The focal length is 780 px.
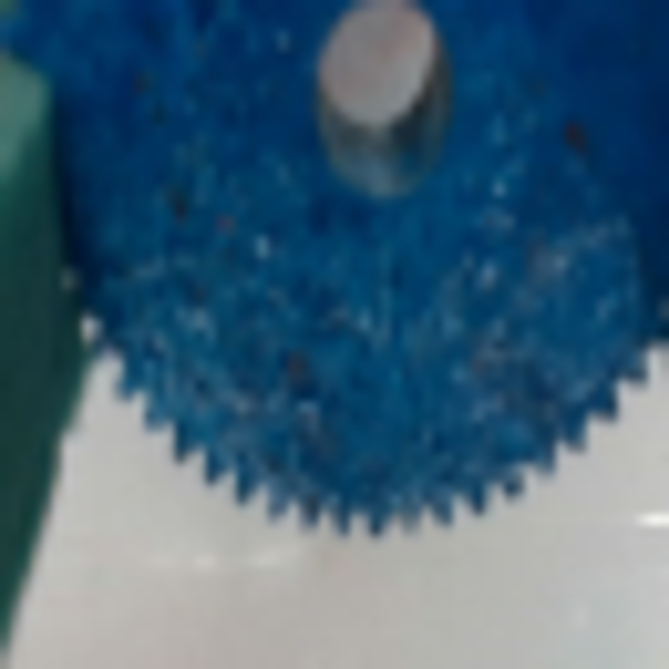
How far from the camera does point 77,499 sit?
1.035 feet

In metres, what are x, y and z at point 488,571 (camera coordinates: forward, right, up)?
(0.325, 0.067, -0.102)

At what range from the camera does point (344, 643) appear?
331mm

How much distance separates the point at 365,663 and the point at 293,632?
0.035 m

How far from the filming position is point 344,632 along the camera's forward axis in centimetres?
33.2

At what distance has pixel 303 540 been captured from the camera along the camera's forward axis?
0.332m

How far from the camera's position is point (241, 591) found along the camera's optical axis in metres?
0.333

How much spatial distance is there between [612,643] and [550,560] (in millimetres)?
48

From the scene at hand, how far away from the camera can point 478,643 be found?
0.322 m

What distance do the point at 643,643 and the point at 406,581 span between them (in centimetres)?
11.0

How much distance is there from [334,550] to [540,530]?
89 mm

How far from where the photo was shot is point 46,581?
330mm

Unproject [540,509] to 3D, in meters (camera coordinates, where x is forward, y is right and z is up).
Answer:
(0.323, 0.088, -0.074)

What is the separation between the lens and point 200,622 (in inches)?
13.21
